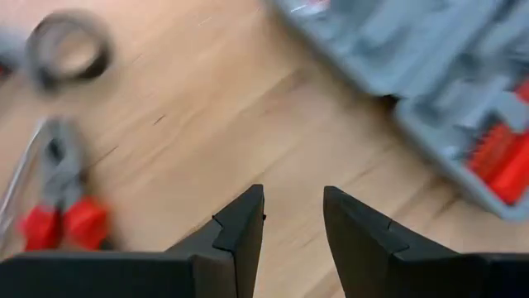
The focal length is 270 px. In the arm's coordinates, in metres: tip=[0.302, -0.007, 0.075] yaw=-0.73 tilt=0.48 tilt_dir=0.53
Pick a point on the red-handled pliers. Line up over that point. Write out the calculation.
Red-handled pliers: pixel (69, 214)
Spot straight below the gripper: (263, 190)
Gap right in the image ≈ -0.118 m
Gap up in the image ≈ -0.013 m
Image right, in the arm's axes = (cos(yaw), sin(yaw)) = (cos(-0.73), sin(-0.73)) = (0.745, -0.667)
Image up, in the arm's axes = (-sin(yaw), cos(yaw)) = (0.667, 0.745)
Move = gap right * image right + gap up * image up = -0.118 * (0.745, -0.667) + (-0.013) * (0.667, 0.745) = (-0.097, 0.069) m
New position = tip + move = (0.302, -0.007) + (-0.097, 0.069) = (0.205, 0.062) m
Length of the move = sqrt((-0.097)^2 + 0.069^2) = 0.119 m
Lined up before moving (within 0.02 m)? 0.119 >= 0.02, so no
